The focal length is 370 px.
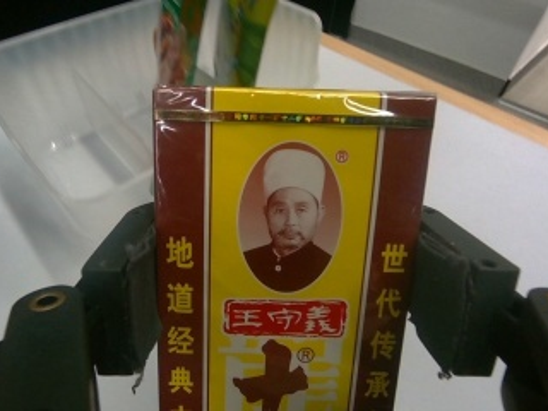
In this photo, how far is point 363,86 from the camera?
0.399m

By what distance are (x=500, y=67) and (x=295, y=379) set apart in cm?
180.5

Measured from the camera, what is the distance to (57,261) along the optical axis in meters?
0.241

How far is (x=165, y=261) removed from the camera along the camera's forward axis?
80 millimetres

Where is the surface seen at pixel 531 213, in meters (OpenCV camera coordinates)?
(0.189, 0.006, 0.287)

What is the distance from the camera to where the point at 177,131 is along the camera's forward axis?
0.074 meters

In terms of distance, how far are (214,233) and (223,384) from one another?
0.121ft

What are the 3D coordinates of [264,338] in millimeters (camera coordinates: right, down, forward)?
(-2, 30, 85)

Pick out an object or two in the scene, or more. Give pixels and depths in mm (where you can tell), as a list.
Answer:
- box (291, 257): 82 mm
- green pouch (249, 43): 248 mm
- clear plastic tub (96, 129)

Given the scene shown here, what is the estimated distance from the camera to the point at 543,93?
161.7 cm

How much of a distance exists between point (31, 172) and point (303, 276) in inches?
11.88

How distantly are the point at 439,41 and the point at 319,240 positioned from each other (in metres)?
1.854

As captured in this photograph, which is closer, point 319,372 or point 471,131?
point 319,372

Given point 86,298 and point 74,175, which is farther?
point 74,175

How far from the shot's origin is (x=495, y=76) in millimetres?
1571

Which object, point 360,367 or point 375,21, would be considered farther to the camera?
point 375,21

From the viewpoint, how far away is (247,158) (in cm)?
7.7

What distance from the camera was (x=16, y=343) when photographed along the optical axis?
52 mm
